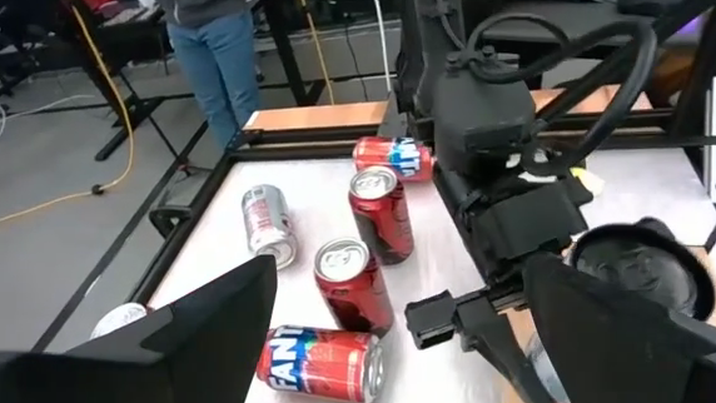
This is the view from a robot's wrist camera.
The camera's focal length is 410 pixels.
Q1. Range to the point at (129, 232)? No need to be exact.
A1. Approximately 2.01 meters.

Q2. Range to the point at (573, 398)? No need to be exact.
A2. Approximately 0.09 meters.

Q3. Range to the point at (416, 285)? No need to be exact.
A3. Approximately 0.49 meters.

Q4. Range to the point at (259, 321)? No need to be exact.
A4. Approximately 0.09 meters.

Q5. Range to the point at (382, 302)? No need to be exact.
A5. Approximately 0.42 meters.

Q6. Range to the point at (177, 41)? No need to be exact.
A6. Approximately 1.68 meters.

